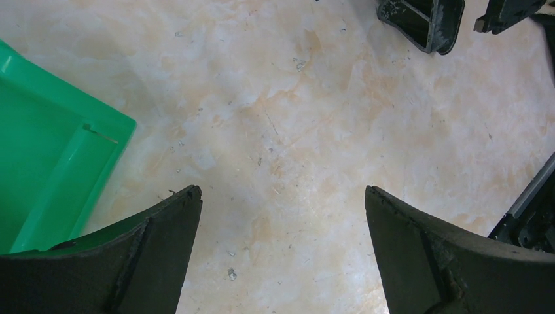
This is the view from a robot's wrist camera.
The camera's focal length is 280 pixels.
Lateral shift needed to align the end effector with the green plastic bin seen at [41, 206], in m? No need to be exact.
Left by 0.11m.
